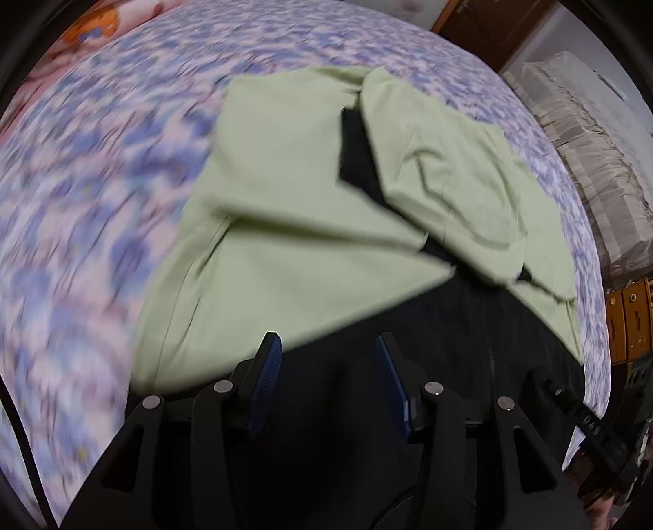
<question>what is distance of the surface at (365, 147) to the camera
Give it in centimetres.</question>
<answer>~21.6 cm</answer>
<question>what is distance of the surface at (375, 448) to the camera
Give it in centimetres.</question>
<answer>~13.8 cm</answer>
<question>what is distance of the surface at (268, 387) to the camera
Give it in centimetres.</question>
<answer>~9.1 cm</answer>
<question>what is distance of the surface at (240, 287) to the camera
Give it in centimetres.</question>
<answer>~15.8 cm</answer>
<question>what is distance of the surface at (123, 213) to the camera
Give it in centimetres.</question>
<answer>~15.5 cm</answer>
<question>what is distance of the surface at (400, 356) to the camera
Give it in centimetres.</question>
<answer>~9.5 cm</answer>
